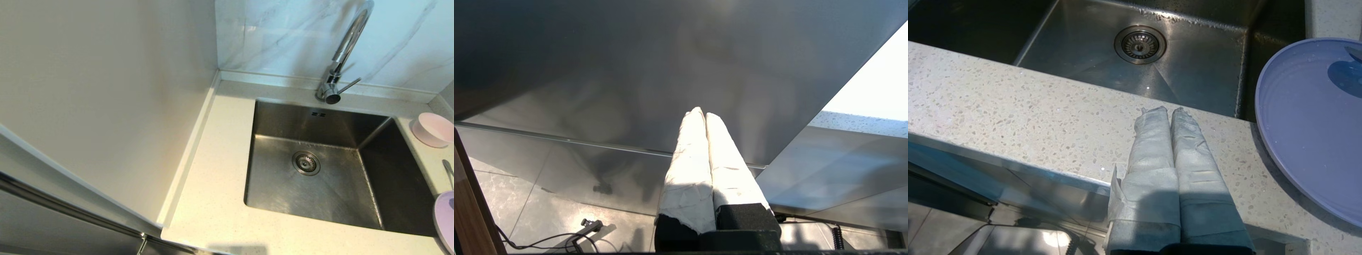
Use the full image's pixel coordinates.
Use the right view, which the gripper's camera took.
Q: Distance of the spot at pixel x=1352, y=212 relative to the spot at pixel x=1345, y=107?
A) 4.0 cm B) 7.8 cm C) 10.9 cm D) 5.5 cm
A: C) 10.9 cm
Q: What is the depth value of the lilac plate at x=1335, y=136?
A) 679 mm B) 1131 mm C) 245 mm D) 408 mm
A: C) 245 mm
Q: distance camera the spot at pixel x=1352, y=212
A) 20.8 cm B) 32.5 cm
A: A) 20.8 cm
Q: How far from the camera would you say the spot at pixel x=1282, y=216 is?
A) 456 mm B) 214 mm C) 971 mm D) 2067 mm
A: B) 214 mm
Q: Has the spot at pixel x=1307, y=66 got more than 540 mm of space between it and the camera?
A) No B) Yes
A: A) No
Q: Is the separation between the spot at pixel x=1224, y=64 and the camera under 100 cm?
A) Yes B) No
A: A) Yes
